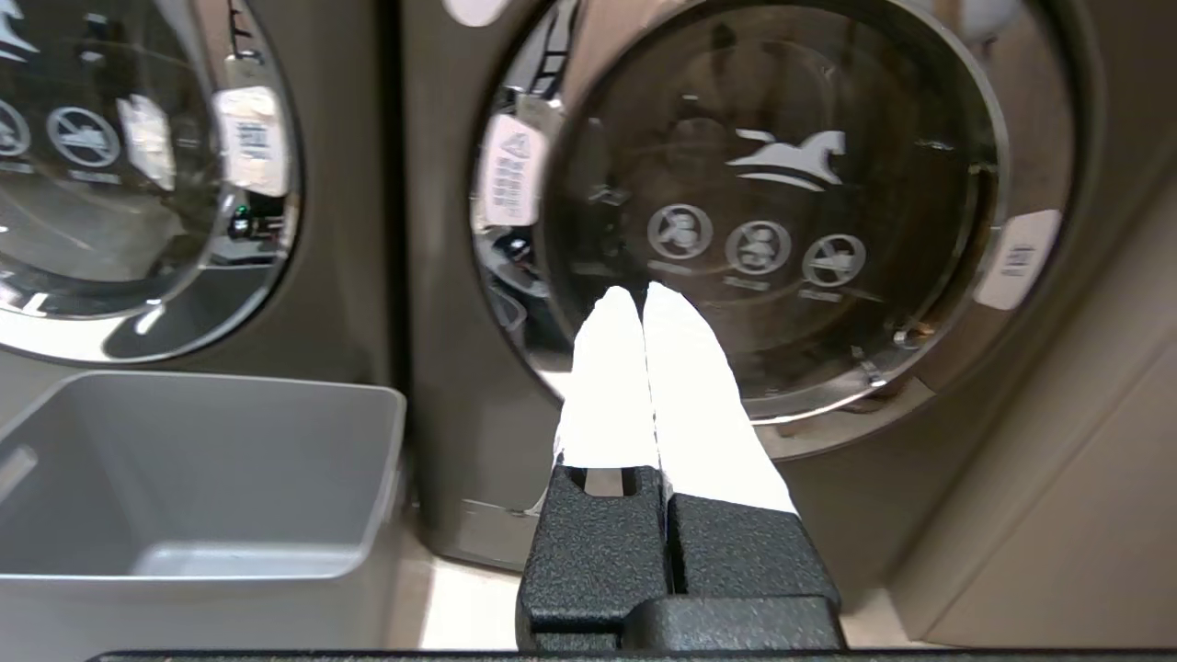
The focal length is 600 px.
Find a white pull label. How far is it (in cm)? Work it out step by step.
Location: (1032, 228)
Opposite edges: (996, 308), (1039, 211)
Size in the image = √((1039 − 996)² + (308 − 211)²) = 106 px
Physical size ≈ 9.5 cm
Depth = focal length × physical size ÷ size in the image = 600 × 9.5 ÷ 106 = 53.8 cm
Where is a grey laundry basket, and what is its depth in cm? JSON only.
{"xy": [198, 485], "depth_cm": 77.4}
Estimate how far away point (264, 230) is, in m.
0.600
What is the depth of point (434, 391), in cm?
70.2
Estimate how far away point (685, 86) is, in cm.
49.4
